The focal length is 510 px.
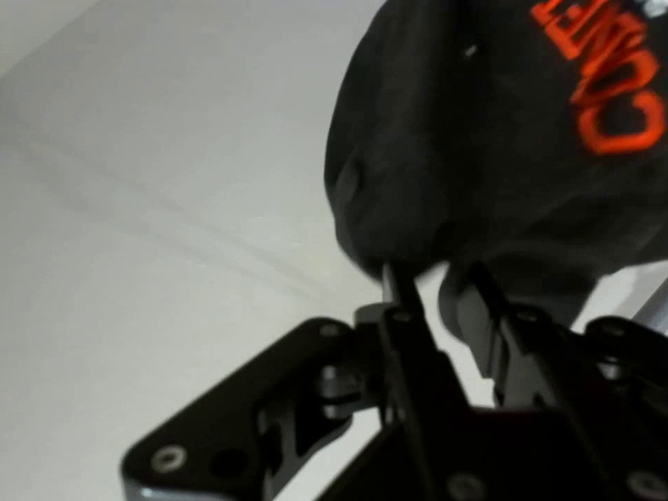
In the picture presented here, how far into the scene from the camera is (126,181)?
878mm

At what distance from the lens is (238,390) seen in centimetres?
10.1

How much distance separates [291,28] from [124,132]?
35.9 centimetres

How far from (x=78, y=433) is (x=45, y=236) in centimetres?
33.7

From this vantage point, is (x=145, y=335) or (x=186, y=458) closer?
(x=186, y=458)

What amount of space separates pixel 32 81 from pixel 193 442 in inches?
45.28

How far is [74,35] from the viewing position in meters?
1.056

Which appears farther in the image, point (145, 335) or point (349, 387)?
point (145, 335)

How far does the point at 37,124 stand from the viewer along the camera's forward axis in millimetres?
970

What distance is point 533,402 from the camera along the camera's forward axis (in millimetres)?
105

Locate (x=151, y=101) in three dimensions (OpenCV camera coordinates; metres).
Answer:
(-0.334, -0.272, 0.944)

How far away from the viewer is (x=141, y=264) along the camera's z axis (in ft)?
2.631

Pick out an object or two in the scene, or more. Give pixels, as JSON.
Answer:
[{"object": "cap", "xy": [495, 153]}]

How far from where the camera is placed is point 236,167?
84.2 centimetres

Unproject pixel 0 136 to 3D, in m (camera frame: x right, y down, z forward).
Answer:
(-0.625, -0.215, 0.972)

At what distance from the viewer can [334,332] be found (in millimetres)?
120

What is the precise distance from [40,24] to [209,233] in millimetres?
578
